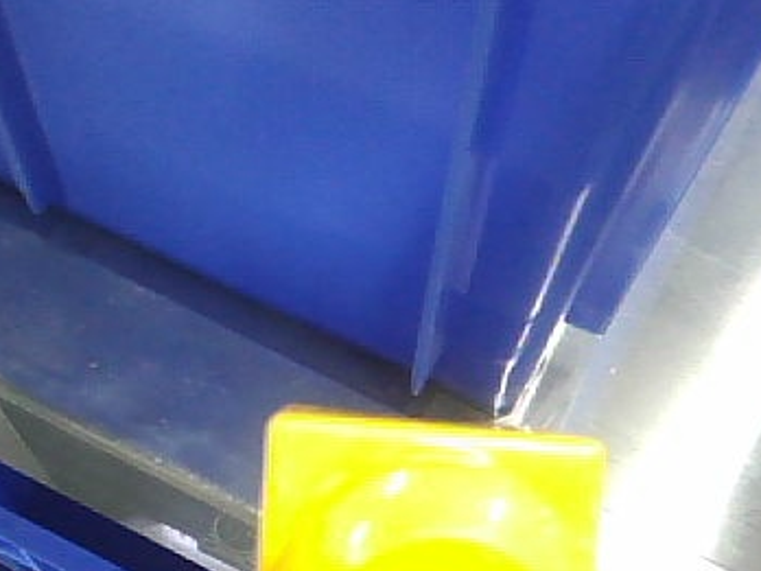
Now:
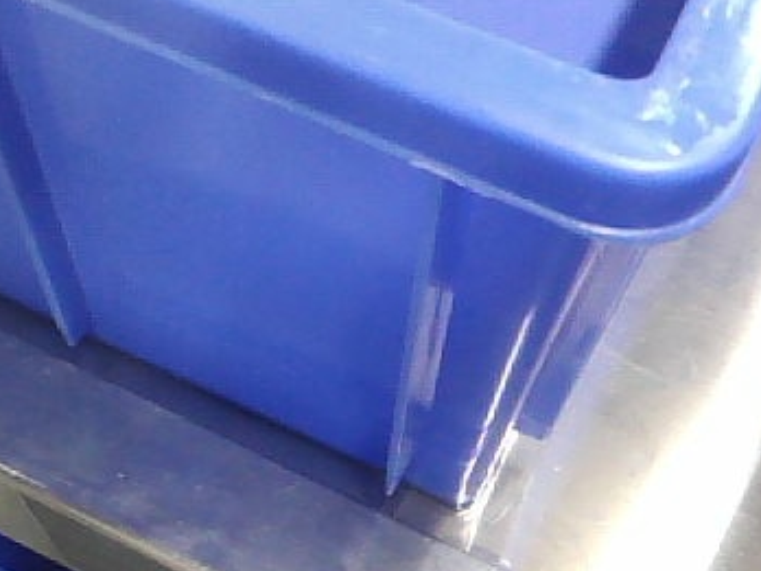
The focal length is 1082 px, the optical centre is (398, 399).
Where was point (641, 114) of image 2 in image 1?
out of view
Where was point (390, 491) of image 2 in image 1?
[416, 390]
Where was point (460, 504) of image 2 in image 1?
[497, 409]
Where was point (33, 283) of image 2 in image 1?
out of view
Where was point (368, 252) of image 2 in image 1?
[399, 56]
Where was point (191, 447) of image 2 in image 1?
[178, 333]
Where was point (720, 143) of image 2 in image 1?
out of view
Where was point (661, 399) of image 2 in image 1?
[733, 293]
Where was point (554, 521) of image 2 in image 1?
[608, 431]
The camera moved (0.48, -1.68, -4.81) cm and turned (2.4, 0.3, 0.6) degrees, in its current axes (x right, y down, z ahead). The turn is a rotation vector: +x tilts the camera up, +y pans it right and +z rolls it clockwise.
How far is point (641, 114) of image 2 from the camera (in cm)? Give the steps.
Same point in image 1: out of view, so can't triangulate
Depth ≈ 16.6 cm
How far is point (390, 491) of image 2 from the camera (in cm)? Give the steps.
Same point in image 1: (416, 390)
Lens distortion: small
Without the rotation = (416, 390) rotated by (-2.4, -0.3, -0.6) degrees = (410, 435)
Shift in y = 435 − 491 = -56 px
Pixels from centre = 435 − 399 = 36 px
Depth = (focal length × move down − pixels from centre × move ahead) / shift = (1082 × (-1.68) − 36 × (-4.81)) / (-56) = (-1817.76 − (-173.16)) / (-56) = -1644.6 / (-56) = 29.4 cm
